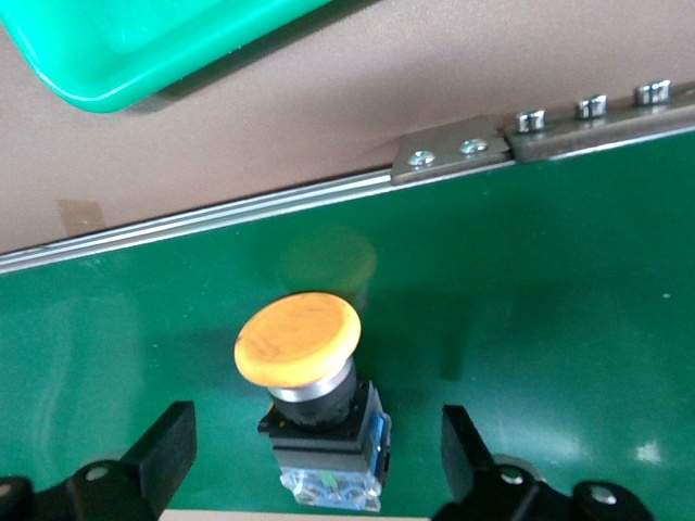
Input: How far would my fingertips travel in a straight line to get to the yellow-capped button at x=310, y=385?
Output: 43 mm.
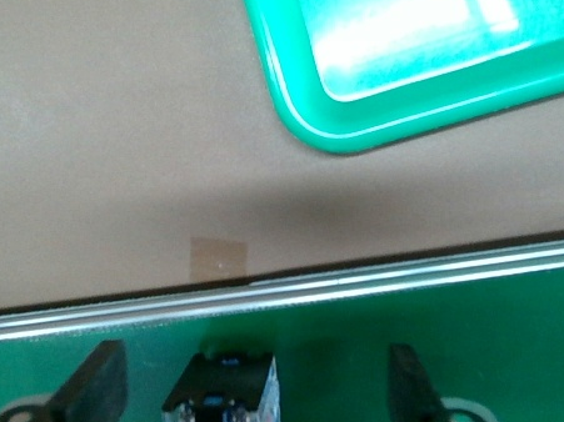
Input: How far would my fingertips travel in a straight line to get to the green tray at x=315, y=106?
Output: 107 mm.
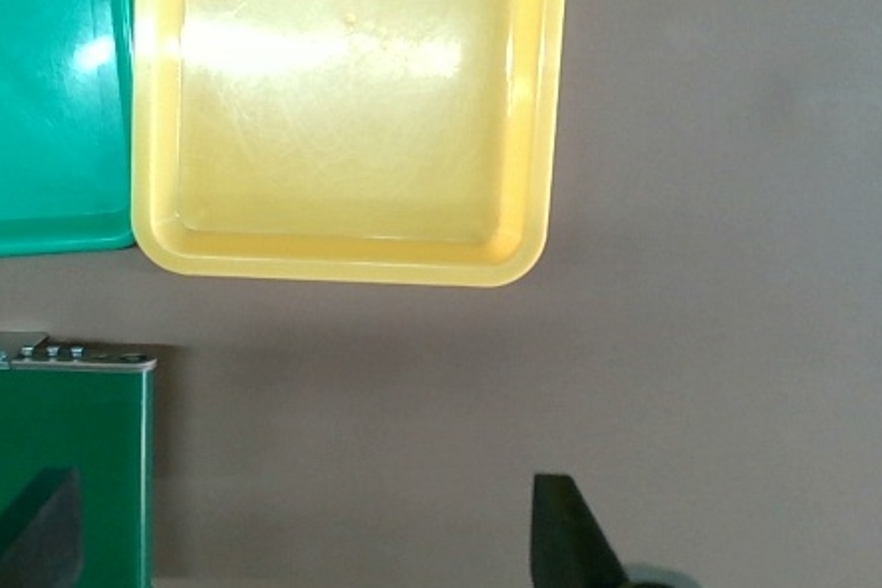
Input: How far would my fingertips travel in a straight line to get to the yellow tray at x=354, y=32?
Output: 382 mm.
